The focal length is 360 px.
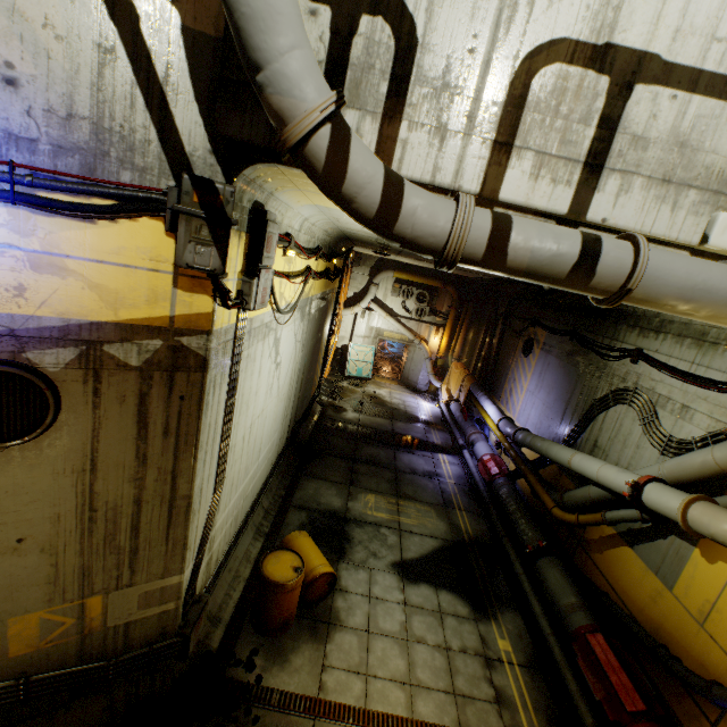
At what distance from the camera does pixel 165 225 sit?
11.0ft

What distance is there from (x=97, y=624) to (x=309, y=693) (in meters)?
3.31

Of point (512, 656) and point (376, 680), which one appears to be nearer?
point (376, 680)

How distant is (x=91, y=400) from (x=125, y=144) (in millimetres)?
2377

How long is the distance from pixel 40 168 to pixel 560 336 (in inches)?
528

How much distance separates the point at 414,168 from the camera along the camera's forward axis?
3.39 m

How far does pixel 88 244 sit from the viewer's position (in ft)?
10.5

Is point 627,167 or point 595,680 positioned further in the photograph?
point 595,680

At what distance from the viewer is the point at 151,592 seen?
4.64 meters

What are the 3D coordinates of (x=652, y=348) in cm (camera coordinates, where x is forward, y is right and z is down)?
(839, 667, -35)

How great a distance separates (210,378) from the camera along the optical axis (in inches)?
166

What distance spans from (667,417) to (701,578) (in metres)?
2.96

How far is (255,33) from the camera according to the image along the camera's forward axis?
2375 millimetres

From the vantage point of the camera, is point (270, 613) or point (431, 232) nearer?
point (431, 232)

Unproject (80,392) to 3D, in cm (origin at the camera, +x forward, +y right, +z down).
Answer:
(352, -274, 28)

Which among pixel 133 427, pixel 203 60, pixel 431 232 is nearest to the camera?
pixel 431 232

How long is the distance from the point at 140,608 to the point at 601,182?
7063 millimetres

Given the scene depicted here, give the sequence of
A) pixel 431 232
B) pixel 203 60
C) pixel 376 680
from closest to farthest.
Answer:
pixel 431 232 → pixel 203 60 → pixel 376 680

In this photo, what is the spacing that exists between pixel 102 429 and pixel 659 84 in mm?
6101

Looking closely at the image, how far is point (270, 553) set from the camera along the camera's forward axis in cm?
653

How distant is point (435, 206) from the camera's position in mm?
2945

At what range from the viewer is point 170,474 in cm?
426

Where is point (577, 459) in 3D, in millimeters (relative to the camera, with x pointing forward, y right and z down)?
(8250, 4860, 2179)
